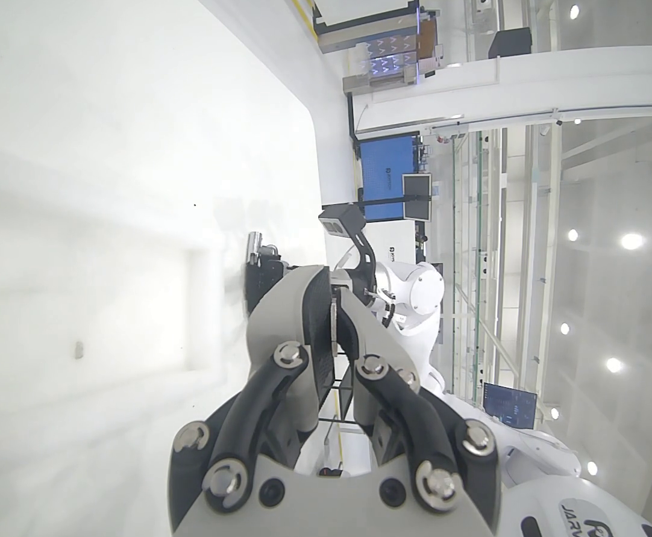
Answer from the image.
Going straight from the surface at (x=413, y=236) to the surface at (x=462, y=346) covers 8.8 feet.
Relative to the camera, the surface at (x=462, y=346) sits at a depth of 18.3 feet.
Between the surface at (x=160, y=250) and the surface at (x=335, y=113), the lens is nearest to the surface at (x=160, y=250).
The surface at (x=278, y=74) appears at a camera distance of 7.9 feet.
